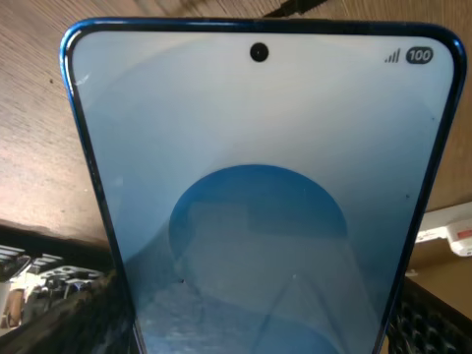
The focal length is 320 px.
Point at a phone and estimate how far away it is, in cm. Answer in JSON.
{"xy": [263, 124], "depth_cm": 6.4}
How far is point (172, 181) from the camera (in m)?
0.071
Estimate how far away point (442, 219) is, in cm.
42.7
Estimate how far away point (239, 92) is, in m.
0.061
